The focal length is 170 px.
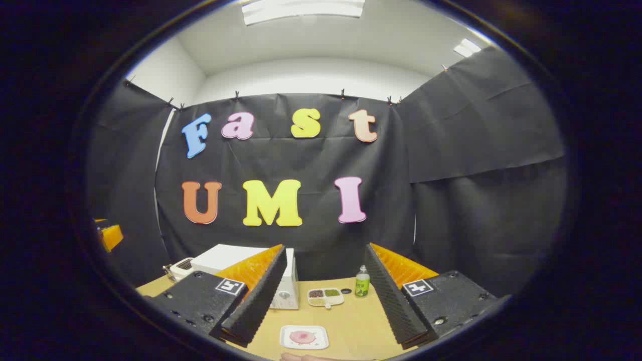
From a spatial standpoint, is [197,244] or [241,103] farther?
[241,103]

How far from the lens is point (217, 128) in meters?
0.852

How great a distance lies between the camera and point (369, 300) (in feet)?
1.661

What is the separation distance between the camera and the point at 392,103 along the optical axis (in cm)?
105.5

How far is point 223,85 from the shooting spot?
949 millimetres

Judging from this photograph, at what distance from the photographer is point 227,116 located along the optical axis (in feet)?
2.886

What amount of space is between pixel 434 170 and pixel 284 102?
3.578 feet

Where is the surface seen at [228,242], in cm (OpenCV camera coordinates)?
(-57.9, 40.7, 79.1)

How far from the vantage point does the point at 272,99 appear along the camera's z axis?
3.123 feet

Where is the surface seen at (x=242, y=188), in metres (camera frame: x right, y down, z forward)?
(-0.481, 0.032, 0.868)

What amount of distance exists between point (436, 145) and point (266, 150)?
101.1cm

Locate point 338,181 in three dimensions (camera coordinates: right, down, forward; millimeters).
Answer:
(87, -12, 936)

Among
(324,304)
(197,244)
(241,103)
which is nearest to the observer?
(324,304)

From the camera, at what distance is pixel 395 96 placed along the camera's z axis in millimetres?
1112

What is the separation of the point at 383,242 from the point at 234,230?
924mm

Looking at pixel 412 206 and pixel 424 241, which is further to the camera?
pixel 412 206

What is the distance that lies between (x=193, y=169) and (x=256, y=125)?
531mm

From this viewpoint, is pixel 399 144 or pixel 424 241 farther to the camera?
pixel 399 144

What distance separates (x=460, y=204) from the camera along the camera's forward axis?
555 millimetres

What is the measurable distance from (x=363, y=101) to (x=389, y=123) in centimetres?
27.5

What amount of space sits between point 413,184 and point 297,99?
1.034 meters

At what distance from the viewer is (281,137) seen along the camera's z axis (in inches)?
36.94

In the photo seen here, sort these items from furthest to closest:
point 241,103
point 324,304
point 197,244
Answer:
point 241,103 → point 197,244 → point 324,304
